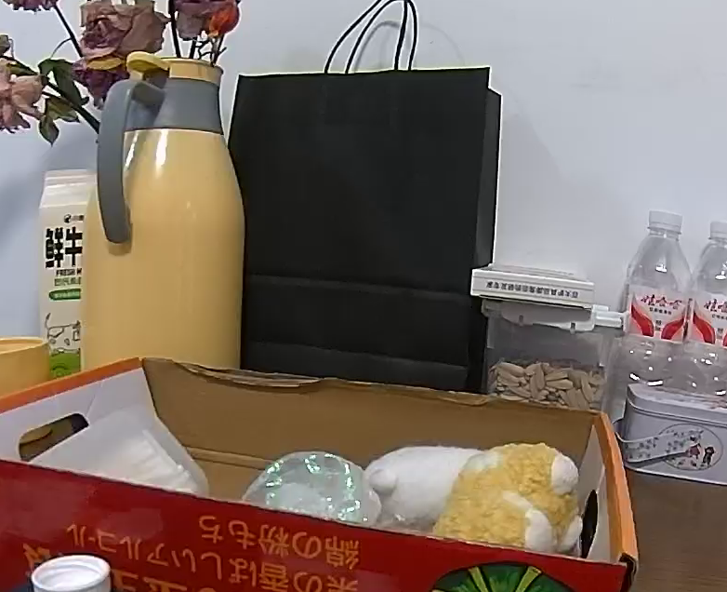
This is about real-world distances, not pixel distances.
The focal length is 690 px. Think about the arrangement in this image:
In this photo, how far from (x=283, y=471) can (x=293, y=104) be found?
434 millimetres

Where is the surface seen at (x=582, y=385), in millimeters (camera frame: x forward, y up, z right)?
(537, -68, 176)

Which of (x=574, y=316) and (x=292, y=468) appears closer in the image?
(x=292, y=468)

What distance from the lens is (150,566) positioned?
23.3cm

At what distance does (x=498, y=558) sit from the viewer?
19.5 centimetres

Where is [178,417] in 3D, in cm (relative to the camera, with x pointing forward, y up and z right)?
(47.8, -8.3, -13.2)

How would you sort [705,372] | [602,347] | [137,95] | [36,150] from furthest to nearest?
[36,150], [705,372], [602,347], [137,95]

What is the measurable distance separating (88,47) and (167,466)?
44.1 cm

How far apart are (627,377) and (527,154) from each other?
9.41 inches

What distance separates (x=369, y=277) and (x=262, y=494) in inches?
13.62

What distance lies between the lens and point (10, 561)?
0.256 meters

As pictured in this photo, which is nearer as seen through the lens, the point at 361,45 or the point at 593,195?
the point at 593,195

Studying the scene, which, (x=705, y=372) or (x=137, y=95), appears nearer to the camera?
(x=137, y=95)

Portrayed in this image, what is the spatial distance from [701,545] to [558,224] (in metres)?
0.368

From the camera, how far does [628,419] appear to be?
1.744ft

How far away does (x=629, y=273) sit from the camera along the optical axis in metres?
0.626

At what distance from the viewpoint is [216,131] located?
557mm

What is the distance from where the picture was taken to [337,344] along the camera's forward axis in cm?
61.7

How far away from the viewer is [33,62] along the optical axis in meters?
0.852

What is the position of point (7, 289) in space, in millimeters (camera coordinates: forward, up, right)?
(881, 36, -492)

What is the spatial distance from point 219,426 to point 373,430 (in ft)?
0.366

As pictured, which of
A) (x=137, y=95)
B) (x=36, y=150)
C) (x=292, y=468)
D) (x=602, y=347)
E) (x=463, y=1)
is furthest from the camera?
(x=36, y=150)

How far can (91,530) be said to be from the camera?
0.783 ft
